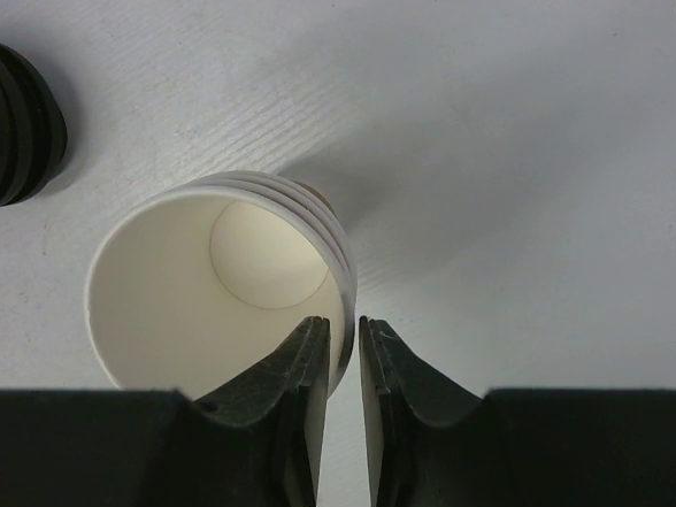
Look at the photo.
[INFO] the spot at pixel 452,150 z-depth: 10 in
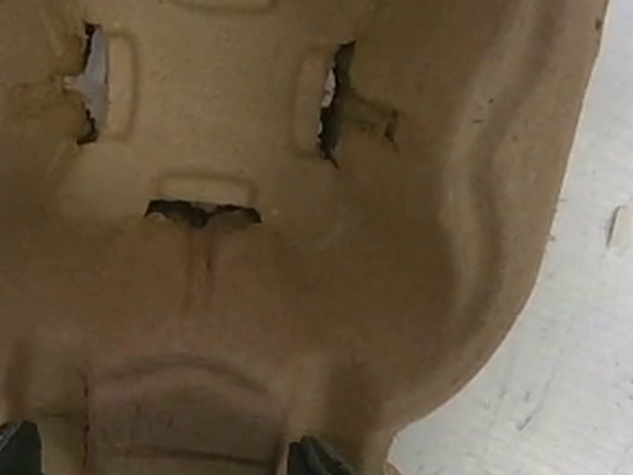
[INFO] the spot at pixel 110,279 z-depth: 6 in
